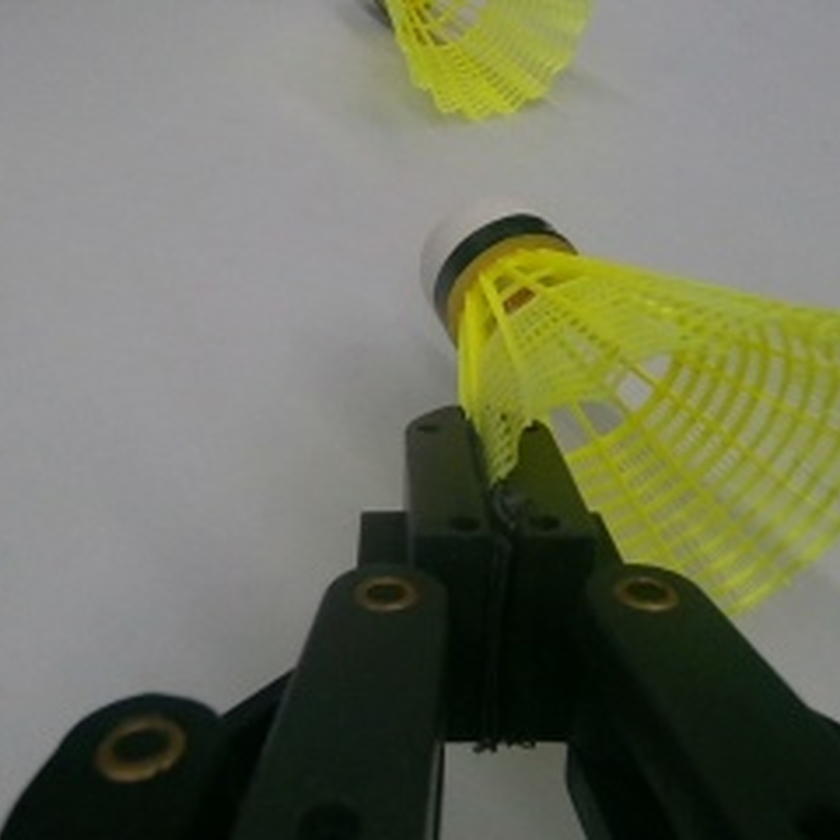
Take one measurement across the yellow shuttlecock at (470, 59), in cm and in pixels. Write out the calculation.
True span: about 5.1 cm
Endpoints: (407, 59), (572, 59)
Apparent span = 572 - 407 = 165 px
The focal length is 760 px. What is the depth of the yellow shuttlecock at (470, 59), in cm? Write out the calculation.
Distance = focal length * true span / apparent span = 760 * 5.1 / 165 = 23.5 cm
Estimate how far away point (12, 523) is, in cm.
13.4
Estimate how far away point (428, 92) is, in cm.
23.0
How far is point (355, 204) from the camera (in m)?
0.197
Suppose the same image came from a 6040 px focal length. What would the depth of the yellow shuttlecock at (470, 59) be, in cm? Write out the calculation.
Distance = focal length * true span / apparent span = 6040 * 5.1 / 165 = 186.7 cm
